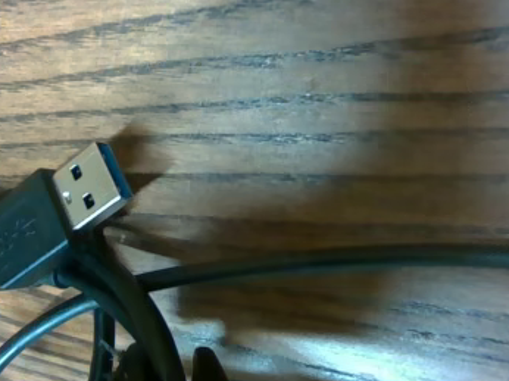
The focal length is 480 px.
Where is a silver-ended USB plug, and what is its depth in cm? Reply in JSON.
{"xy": [93, 189], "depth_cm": 8.5}
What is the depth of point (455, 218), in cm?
8.1
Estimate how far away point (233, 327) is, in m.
0.10
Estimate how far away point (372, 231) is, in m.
0.09
